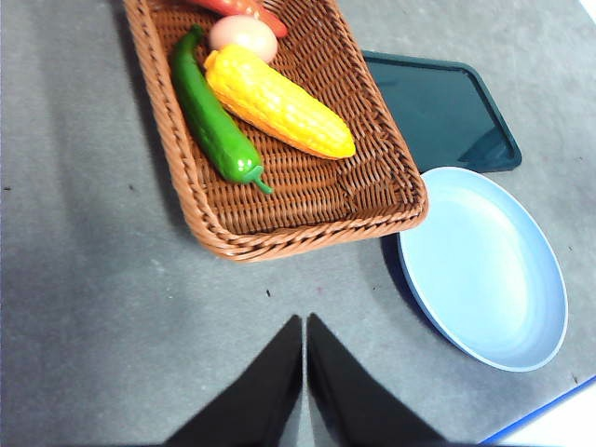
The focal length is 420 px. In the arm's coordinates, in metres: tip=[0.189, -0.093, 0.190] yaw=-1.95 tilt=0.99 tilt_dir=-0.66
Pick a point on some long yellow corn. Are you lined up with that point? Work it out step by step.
Long yellow corn: pixel (278, 101)
Going straight down, the gripper lands at: (196, 417)
Gap right in the image ≈ 0.021 m
Gap up in the image ≈ 0.216 m
Image right, in the arm's axes = (cos(yaw), sin(yaw)) = (cos(-1.95), sin(-1.95)) = (-0.370, -0.929)
Image up, in the arm's axes = (-sin(yaw), cos(yaw)) = (0.929, -0.370)
Move = gap right × image right + gap up × image up = 0.021 × (-0.370, -0.929) + 0.216 × (0.929, -0.370) = (0.193, -0.099) m
Target = tip + move = (0.189, -0.093) + (0.193, -0.099) = (0.382, -0.192) m
Length of the move = √(0.193² + (-0.099)²) = 0.217 m
Lined up (within 0.02 m)? 0.217 ≥ 0.02, so no
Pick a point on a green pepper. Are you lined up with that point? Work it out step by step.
Green pepper: pixel (217, 121)
Going straight down, the gripper lands at: (196, 417)
Gap right in the image ≈ -0.021 m (measured in the arm's xy plane; from this camera angle, the point appears right of the landing spot)
Gap up in the image ≈ 0.189 m
Image right, in the arm's axes = (cos(yaw), sin(yaw)) = (cos(-1.95), sin(-1.95)) = (-0.370, -0.929)
Image up, in the arm's axes = (-sin(yaw), cos(yaw)) = (0.929, -0.370)
Move = gap right × image right + gap up × image up = -0.021 × (-0.370, -0.929) + 0.189 × (0.929, -0.370) = (0.183, -0.050) m
Target = tip + move = (0.189, -0.093) + (0.183, -0.050) = (0.372, -0.143) m
Length of the move = √(0.183² + (-0.050)²) = 0.190 m
Lined up (within 0.02 m)? 0.190 ≥ 0.02, so no
